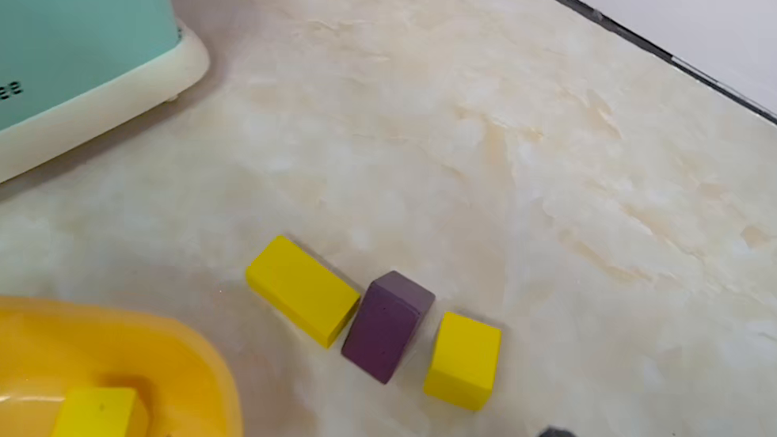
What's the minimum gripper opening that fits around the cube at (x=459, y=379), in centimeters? Close to 3.1 centimeters.
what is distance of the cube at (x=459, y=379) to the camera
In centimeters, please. Maybe 25.1 centimeters.
